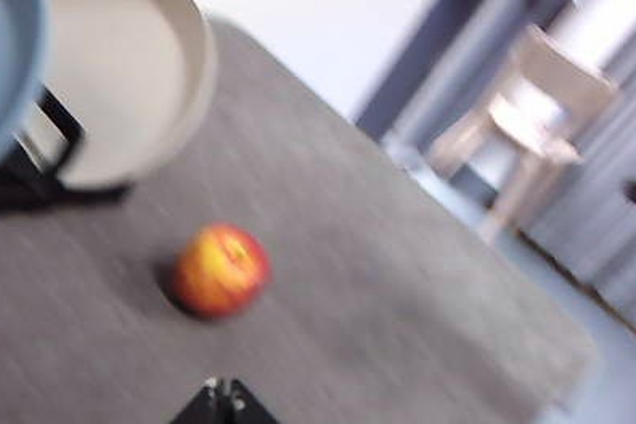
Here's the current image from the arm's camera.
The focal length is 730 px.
Width across the apple, please. Measure in millimetres. The width of the apple is 66 millimetres.
